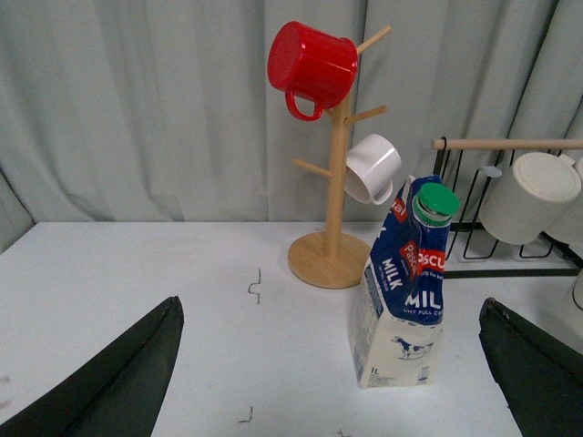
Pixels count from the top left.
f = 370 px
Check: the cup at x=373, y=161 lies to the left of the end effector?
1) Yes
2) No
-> 2) No
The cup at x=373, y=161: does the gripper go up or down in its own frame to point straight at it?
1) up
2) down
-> 2) down
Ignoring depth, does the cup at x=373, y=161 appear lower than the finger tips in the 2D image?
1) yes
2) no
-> 2) no
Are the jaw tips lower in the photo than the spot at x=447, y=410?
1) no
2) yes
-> 1) no
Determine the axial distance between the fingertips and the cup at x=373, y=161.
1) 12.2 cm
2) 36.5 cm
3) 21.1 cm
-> 2) 36.5 cm
